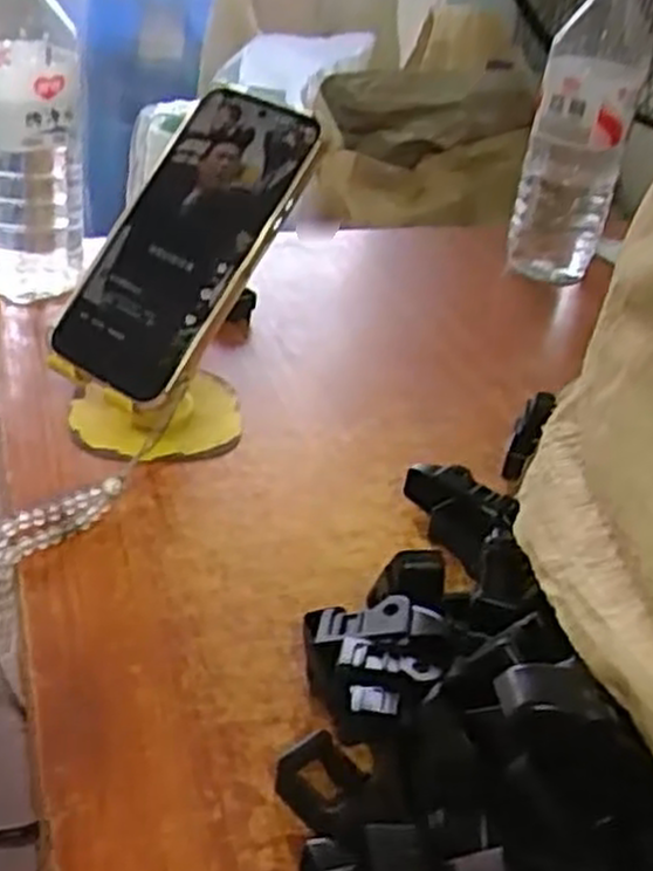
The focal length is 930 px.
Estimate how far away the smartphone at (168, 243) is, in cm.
46.5
